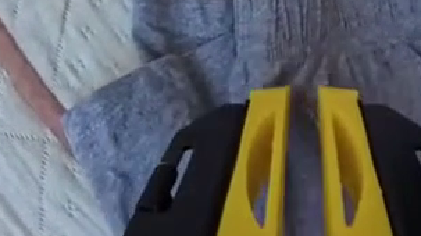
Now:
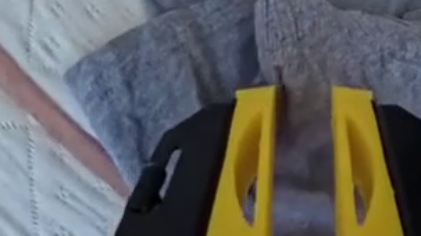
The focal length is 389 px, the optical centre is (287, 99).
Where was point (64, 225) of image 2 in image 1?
[67, 235]
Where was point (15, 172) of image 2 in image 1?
[29, 180]
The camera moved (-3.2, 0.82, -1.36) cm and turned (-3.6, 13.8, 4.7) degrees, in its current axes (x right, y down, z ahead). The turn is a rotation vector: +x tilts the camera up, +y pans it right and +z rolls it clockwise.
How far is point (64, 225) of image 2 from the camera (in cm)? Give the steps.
In image 1: (67, 235)
Lens distortion: too large to triangulate
Depth by eye ≈ 13.7 cm
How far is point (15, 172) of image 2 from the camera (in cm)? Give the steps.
In image 1: (29, 180)
Lens distortion: too large to triangulate
Depth by eye ≈ 12.8 cm
